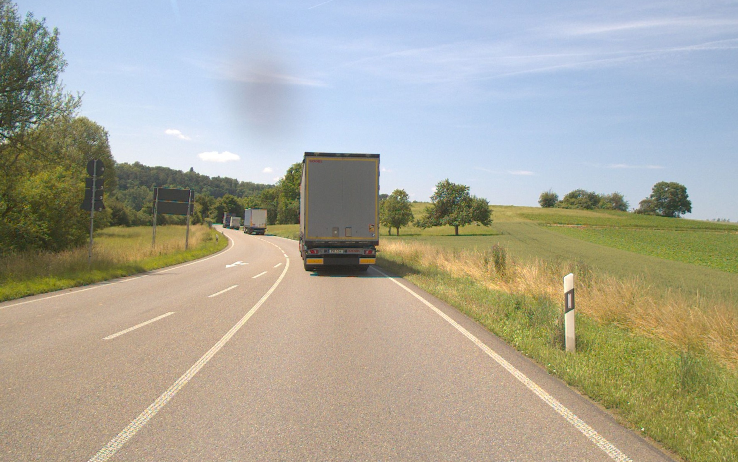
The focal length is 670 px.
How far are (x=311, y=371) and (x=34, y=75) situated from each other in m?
21.9

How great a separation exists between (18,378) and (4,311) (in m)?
6.90

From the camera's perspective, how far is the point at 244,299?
15.0 m

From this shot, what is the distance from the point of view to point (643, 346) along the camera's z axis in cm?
785

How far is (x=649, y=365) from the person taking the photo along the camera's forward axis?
6961 millimetres

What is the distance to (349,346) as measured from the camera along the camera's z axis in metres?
9.02

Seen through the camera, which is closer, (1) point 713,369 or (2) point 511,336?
(1) point 713,369

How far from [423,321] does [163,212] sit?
111 feet

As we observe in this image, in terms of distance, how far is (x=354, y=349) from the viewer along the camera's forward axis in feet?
28.3

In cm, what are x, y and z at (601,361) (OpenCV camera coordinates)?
(258, 137, 734)

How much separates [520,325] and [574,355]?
248 cm

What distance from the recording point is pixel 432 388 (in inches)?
260

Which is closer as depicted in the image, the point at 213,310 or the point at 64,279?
the point at 213,310

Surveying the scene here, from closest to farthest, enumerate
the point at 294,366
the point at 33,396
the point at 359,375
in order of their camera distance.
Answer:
the point at 33,396 → the point at 359,375 → the point at 294,366

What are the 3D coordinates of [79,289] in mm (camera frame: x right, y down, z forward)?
(-7527, 1448, 17534)

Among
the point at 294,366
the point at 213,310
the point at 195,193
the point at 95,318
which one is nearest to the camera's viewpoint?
the point at 294,366

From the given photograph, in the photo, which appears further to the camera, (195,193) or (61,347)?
(195,193)

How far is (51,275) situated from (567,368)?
57.9 ft

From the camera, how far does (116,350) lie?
8595mm

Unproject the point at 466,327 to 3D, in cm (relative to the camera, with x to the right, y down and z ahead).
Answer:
(158, 148, 1068)

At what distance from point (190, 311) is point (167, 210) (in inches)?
1220

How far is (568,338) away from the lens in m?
8.69

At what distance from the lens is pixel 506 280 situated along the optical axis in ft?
54.9
